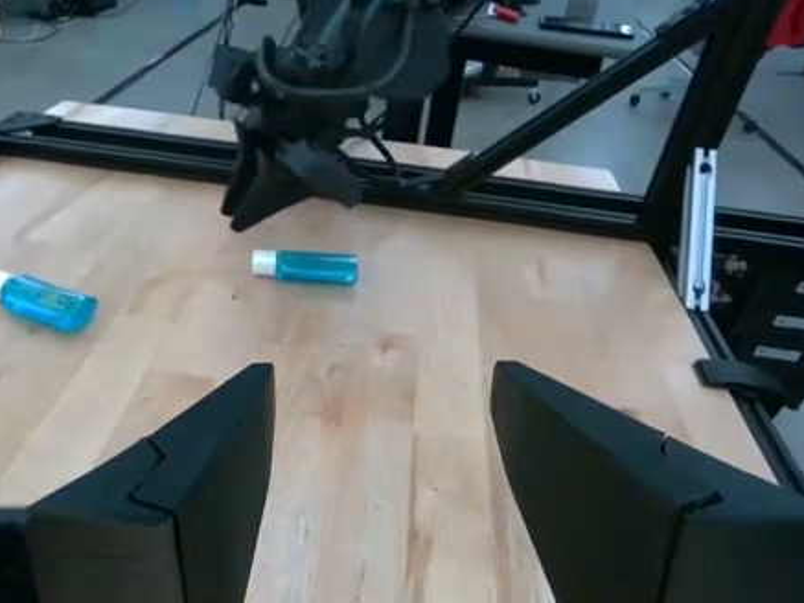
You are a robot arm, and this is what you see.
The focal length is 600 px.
side shift to align with the small teal tube near (32,298) - left by 23.1 cm
hand lateral shift for the white cap near (260,256) - left by 6.8 cm
lens-to-small teal tube near (32,298) distance - 44.4 cm
fingertips to the white cap near (260,256) along approach axis - 39.8 cm
